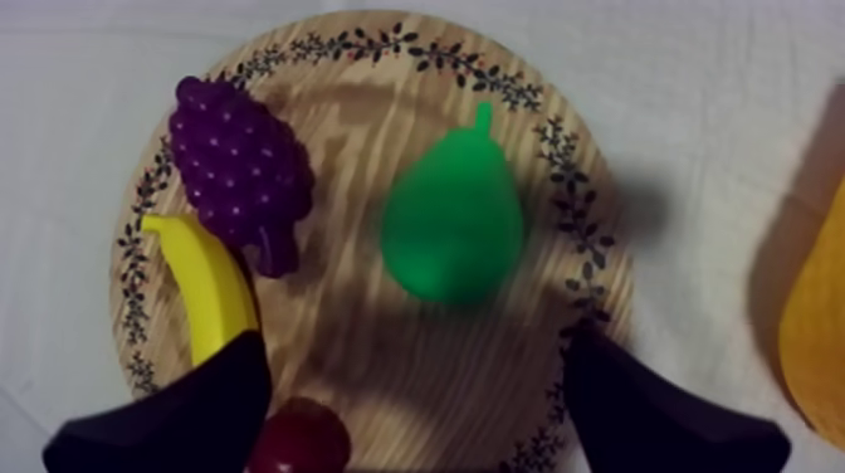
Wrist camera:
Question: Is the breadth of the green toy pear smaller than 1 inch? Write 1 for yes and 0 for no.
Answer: 0

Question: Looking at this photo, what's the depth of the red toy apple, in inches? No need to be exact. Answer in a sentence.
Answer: I'd say 8 inches.

